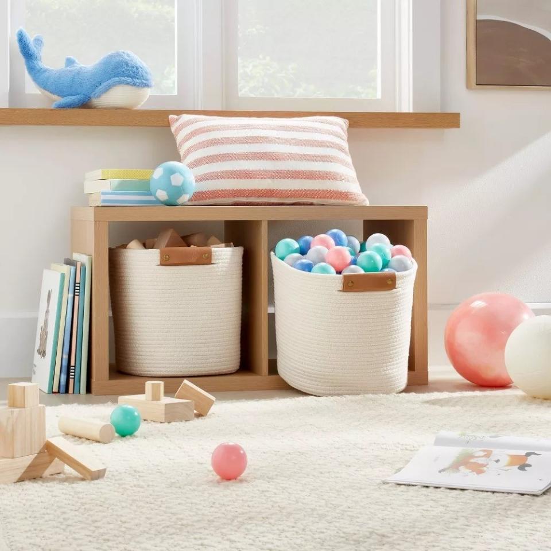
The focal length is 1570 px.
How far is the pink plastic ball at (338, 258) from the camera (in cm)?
393.9
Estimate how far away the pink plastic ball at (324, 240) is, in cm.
406.2
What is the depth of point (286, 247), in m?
4.12
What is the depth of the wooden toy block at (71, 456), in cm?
257.1
